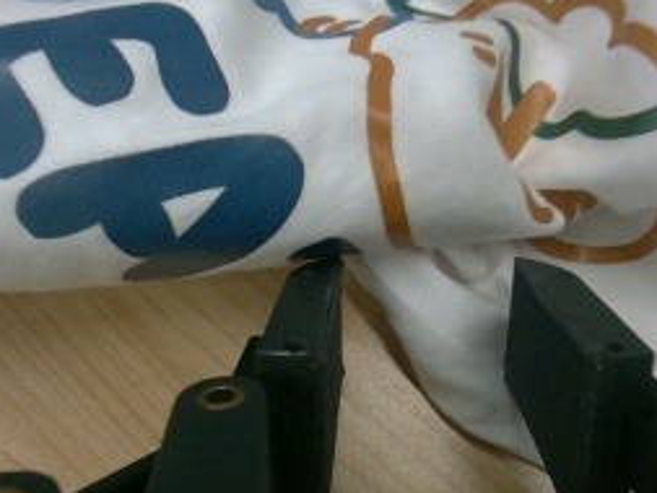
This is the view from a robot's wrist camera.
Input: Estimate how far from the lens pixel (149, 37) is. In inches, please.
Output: Depth: 3.5 in.
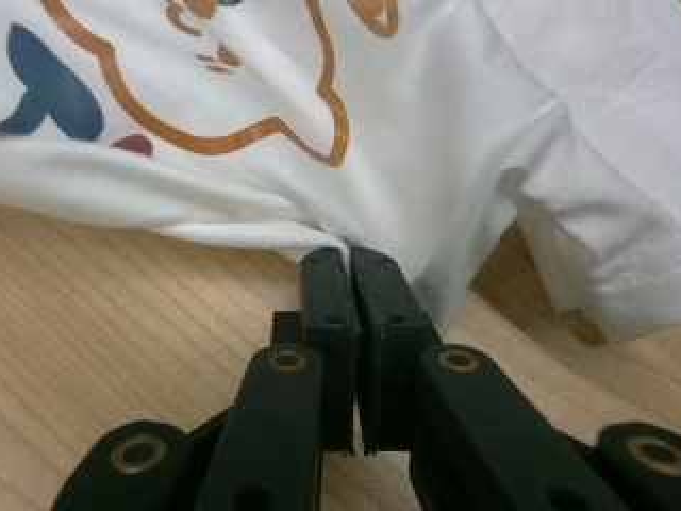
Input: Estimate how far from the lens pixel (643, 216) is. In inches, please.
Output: Depth: 3.6 in.
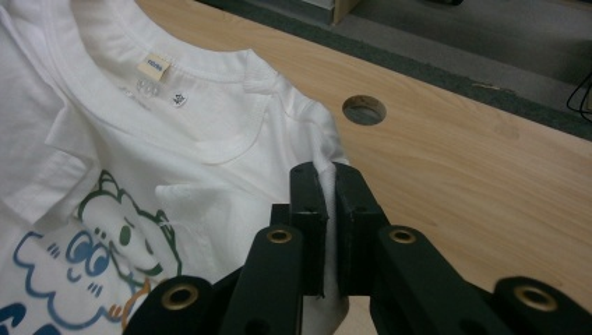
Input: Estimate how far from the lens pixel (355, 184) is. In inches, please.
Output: Depth: 3.5 in.
